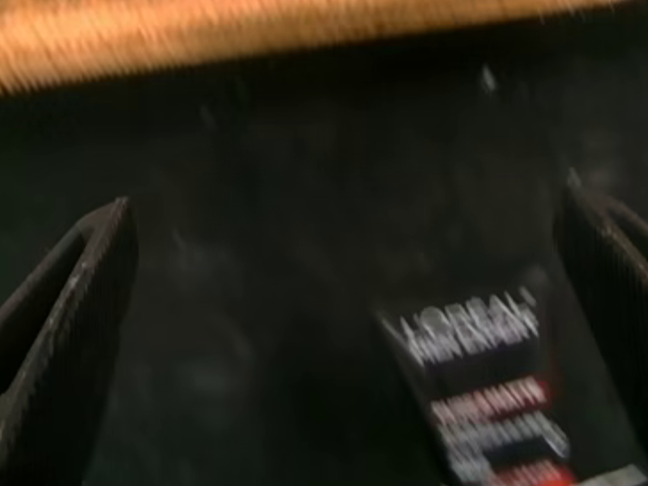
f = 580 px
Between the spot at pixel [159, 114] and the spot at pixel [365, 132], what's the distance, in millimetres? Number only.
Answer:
83
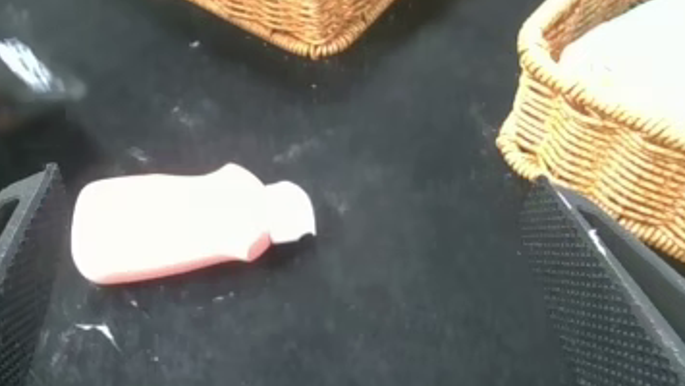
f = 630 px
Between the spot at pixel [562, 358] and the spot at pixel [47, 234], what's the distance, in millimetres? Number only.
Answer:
223
